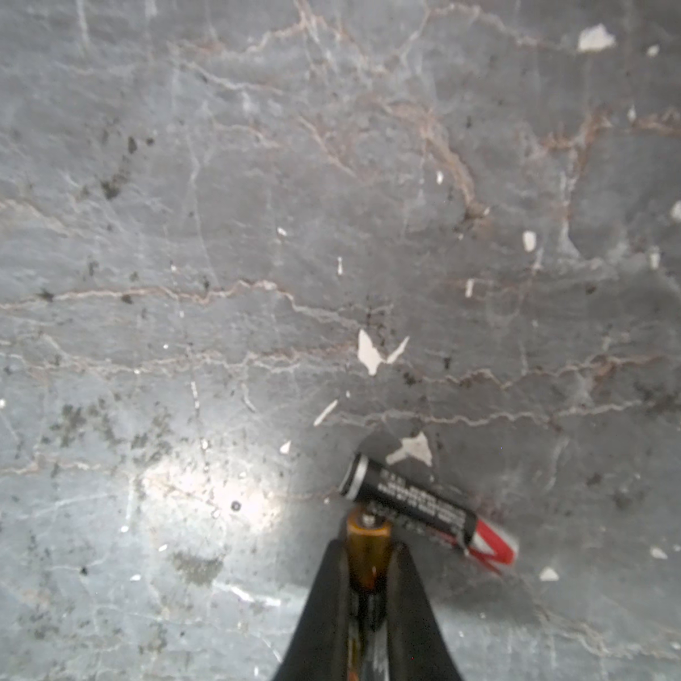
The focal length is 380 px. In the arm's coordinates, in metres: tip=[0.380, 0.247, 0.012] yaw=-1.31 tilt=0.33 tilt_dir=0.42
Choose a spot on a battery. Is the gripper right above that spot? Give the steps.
Battery: at (368, 538)
Where the gripper would land: (368, 551)
Gap right in the image ≈ 0.000 m
Gap up in the image ≈ 0.009 m
Image right, in the arm's axes = (cos(yaw), sin(yaw)) = (cos(-1.31), sin(-1.31)) = (0.258, -0.966)
Image up, in the arm's axes = (-sin(yaw), cos(yaw)) = (0.966, 0.258)
Move = gap right × image right + gap up × image up = 0.000 × (0.258, -0.966) + 0.009 × (0.966, 0.258) = (0.009, 0.002) m
Target = tip + move = (0.380, 0.247) + (0.009, 0.002) = (0.389, 0.249) m
Distance to move = √(0.009² + 0.002²) = 0.009 m
Lined up (within 0.02 m)? 0.009 < 0.02, so yes
